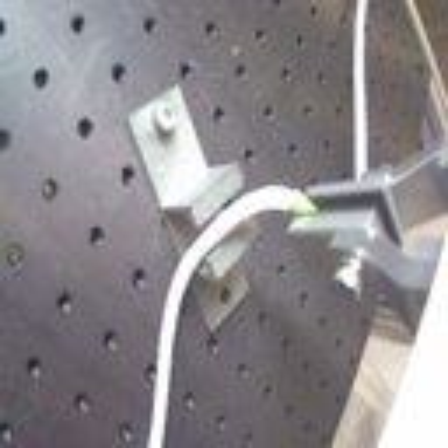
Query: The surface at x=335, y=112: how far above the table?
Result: 0 millimetres.
